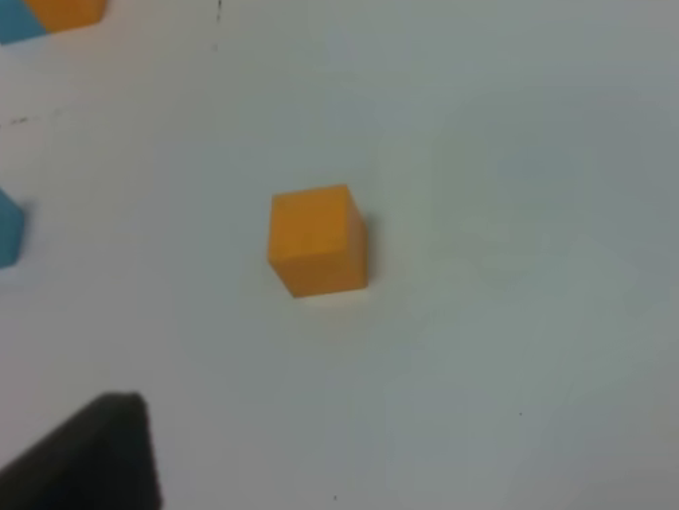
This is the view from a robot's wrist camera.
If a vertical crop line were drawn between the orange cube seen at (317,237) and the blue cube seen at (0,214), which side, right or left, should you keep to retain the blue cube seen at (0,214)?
Left

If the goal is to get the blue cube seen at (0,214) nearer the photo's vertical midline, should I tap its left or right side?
Left

